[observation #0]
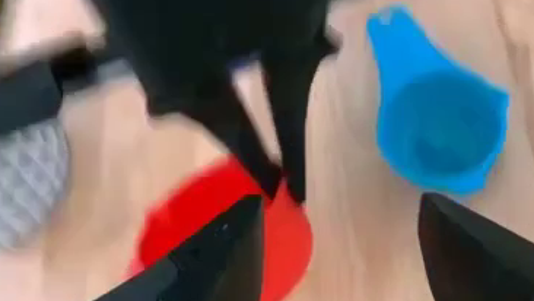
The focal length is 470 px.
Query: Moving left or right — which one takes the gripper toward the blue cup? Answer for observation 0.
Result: right
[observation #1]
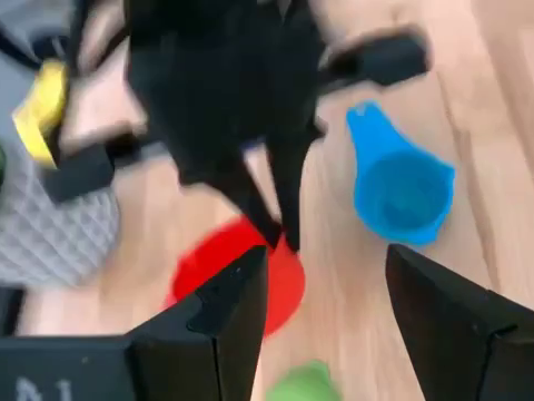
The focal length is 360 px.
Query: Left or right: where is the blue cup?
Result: right
